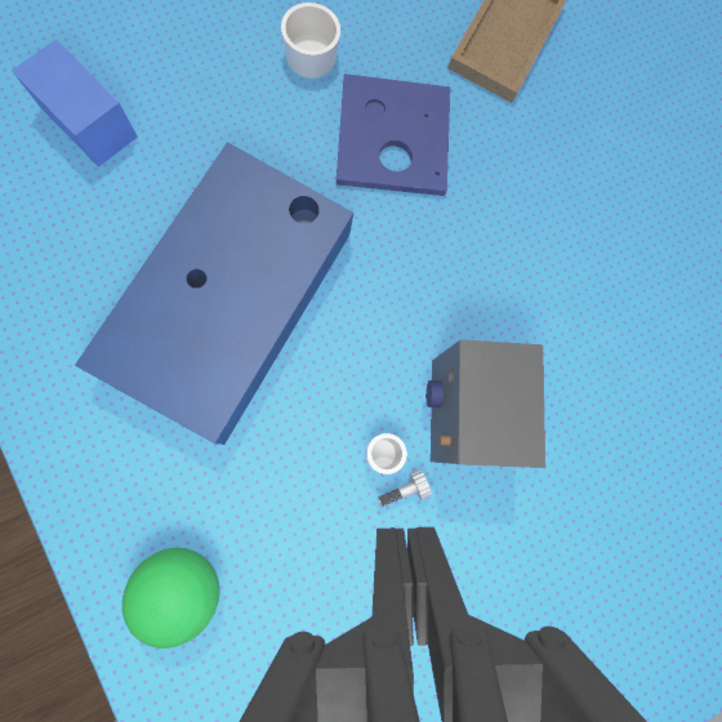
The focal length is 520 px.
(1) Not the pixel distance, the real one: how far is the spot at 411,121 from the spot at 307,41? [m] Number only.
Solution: 0.13
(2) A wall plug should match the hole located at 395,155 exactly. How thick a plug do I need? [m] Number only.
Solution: 0.03
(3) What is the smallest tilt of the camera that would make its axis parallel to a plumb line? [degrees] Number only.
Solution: 11
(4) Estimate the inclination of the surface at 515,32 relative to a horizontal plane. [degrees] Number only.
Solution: 0
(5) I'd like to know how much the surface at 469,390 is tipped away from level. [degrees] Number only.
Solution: 0
